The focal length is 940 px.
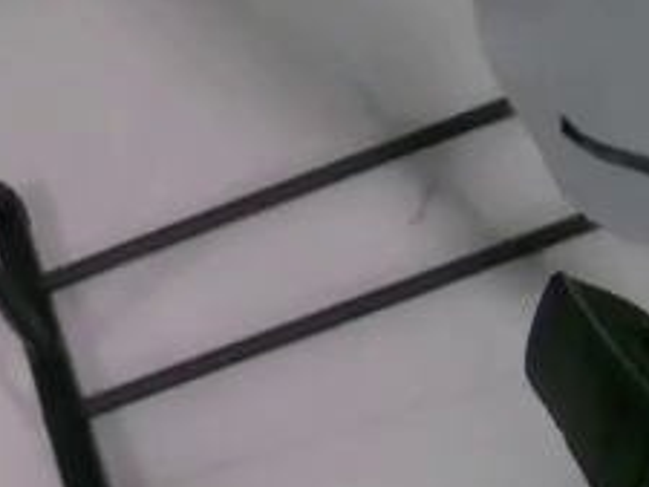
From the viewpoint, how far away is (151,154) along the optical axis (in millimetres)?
981

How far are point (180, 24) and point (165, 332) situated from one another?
1.254ft

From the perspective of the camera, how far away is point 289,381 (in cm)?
84.9

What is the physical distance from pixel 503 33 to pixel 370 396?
0.368 metres

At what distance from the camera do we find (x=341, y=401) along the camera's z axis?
839 millimetres

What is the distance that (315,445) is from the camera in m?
0.820

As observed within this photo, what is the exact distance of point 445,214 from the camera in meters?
0.930

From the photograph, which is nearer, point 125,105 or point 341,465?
point 341,465

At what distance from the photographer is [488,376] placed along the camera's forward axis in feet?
2.791

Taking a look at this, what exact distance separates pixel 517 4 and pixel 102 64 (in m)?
0.612

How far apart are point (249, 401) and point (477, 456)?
0.194 metres

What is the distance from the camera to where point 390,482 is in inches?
31.62

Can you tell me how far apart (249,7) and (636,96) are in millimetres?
603

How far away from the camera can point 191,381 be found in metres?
0.850

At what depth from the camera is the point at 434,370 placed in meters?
0.853

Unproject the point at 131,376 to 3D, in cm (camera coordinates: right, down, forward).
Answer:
(-17.8, 12.3, 85.5)

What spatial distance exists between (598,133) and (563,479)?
32.7 centimetres

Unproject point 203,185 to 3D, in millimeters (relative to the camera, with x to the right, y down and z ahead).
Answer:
(-123, -58, 958)

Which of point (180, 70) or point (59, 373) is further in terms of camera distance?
point (180, 70)

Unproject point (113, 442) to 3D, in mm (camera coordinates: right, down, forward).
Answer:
(-187, 179, 821)
